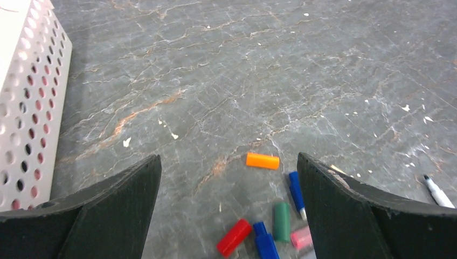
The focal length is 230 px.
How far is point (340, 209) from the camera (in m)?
0.091
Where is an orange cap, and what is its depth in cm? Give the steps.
Pixel: (257, 160)
Edge pixels: (246, 158), (279, 163)
Apparent span = √((279 − 246)² + (163 − 158)²) = 33 px
True span ≈ 3.1 cm
Depth = focal length × true span ÷ apparent span = 230 × 3.1 ÷ 33 = 21.6 cm
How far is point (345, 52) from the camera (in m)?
0.320
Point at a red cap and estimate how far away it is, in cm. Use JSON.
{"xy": [242, 229], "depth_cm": 18.5}
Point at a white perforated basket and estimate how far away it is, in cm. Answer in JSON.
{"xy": [35, 49], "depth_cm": 21.1}
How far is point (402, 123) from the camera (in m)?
0.259
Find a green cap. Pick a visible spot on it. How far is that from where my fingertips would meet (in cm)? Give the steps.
Where the fingertips would meet: at (229, 159), depth ≈ 14.9 cm
Green cap: at (281, 226), depth ≈ 18.8 cm
Forward = object depth − fingertip depth = 18.8 − 14.9 = 3.9 cm
Right of the fingertips ≈ 4.2 cm
Down from the fingertips ≈ 5.9 cm
Total distance = √(forward² + right² + down²) = √(3.9² + 4.2² + 5.9²) = 8.2 cm
